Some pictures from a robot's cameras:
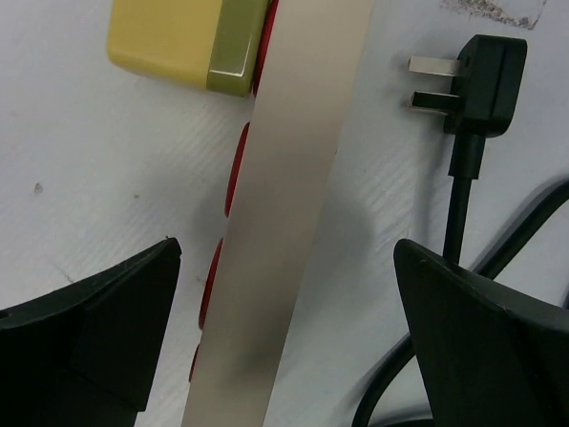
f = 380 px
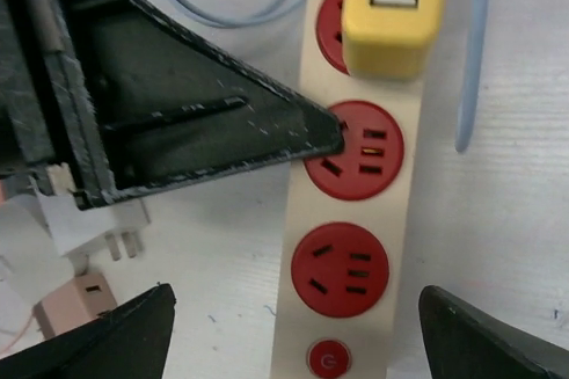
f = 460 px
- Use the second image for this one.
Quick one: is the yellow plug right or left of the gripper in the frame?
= right
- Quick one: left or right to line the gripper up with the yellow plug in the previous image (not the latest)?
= left
